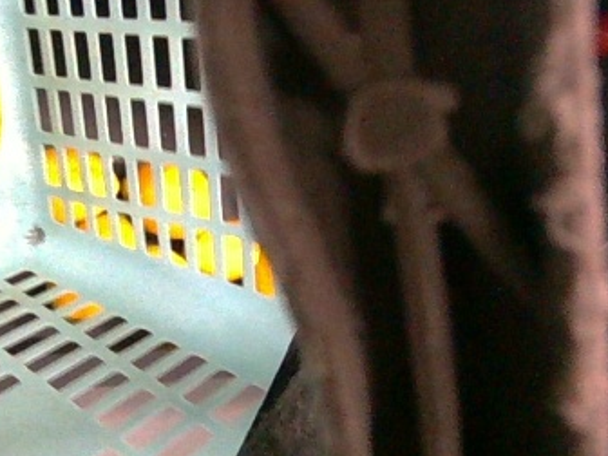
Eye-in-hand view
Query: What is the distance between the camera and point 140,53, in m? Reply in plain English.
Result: Point 140,53 sits 0.301 m from the camera.
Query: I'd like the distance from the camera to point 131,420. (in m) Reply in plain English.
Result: The camera is separated from point 131,420 by 0.269 m.
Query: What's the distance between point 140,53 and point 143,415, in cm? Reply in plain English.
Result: From point 140,53 to point 143,415 it is 14.8 cm.
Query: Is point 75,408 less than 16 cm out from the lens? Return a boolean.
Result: false
